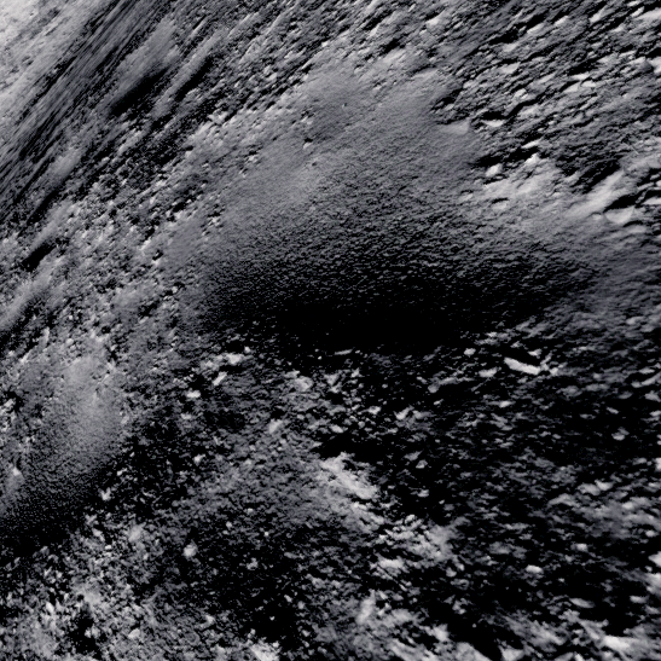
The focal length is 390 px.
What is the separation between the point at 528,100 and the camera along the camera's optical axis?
108cm

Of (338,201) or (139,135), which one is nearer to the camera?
(338,201)

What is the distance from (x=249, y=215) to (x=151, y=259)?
764mm

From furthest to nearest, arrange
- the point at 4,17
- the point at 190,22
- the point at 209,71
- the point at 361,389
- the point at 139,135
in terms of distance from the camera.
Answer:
the point at 4,17, the point at 190,22, the point at 139,135, the point at 209,71, the point at 361,389

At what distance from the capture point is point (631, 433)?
0.68 meters

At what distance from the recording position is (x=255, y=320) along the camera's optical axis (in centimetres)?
137

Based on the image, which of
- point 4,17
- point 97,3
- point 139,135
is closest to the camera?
point 139,135

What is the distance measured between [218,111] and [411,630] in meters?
2.70

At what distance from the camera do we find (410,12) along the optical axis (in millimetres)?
1587

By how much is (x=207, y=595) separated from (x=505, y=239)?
46.8 inches

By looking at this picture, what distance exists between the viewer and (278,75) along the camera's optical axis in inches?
82.1

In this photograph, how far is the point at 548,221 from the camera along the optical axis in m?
0.91

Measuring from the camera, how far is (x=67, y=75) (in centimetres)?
1515

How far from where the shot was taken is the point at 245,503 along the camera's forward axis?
1.08 meters

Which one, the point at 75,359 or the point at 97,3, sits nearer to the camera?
the point at 75,359

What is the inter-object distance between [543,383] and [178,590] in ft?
3.58

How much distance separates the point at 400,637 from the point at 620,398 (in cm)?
60

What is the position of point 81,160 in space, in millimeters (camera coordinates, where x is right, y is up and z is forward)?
(-2792, 1916, 4151)

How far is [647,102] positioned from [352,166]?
0.84 metres

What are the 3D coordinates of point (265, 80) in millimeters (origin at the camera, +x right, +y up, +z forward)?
(-381, 1453, 2163)

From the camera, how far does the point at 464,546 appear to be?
0.75 metres

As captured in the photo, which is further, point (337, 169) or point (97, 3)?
point (97, 3)

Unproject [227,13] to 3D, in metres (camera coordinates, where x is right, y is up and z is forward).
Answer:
(-0.86, 2.64, 3.07)
